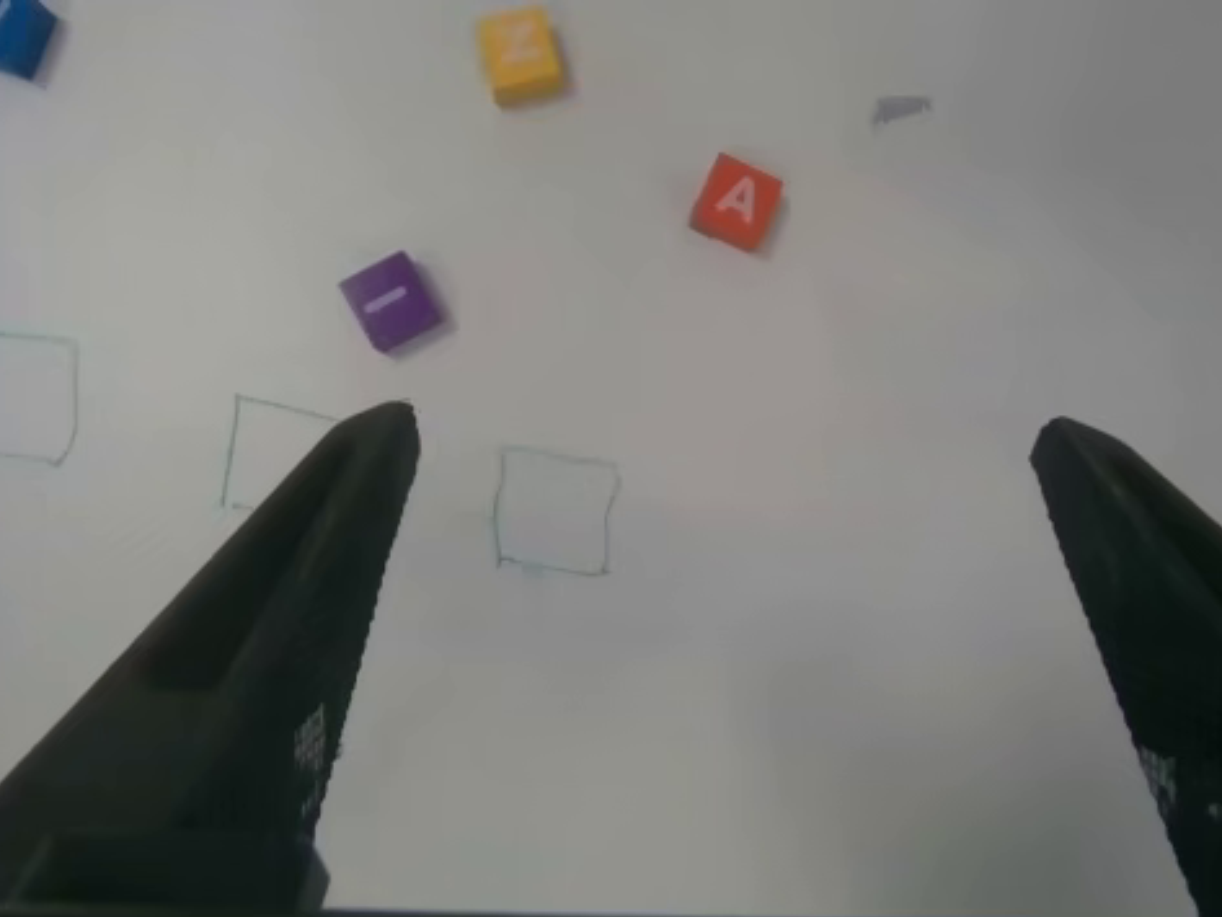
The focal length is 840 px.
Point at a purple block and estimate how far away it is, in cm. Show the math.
Pixel: (388, 295)
Edges: (373, 268), (409, 336)
Size in pixels = √((409 - 373)² + (336 - 268)²) = 77 px
Physical size ≈ 3.1 cm
Depth = focal length · physical size / size in pixels = 840 · 3.1 / 77 = 33.8 cm
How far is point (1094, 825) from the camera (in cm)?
37.0
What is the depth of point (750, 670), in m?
0.360
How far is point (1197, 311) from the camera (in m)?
0.382
